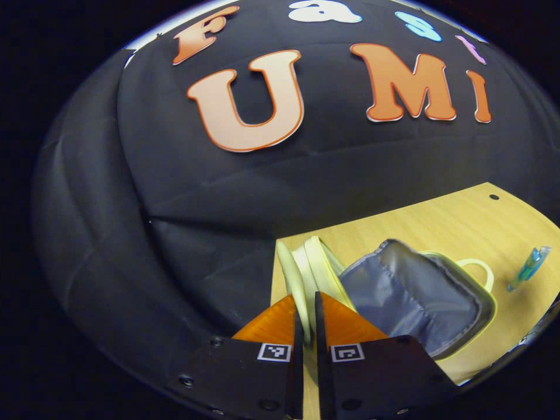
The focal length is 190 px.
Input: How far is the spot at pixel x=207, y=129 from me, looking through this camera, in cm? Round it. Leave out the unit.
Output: 53
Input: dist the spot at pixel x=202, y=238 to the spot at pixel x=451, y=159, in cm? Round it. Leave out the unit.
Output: 109
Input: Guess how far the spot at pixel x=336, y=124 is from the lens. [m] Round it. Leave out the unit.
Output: 0.49
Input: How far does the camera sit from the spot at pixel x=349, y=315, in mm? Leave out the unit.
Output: 92
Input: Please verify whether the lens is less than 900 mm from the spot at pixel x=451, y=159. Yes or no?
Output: Yes.
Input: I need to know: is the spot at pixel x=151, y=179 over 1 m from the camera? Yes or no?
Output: No.
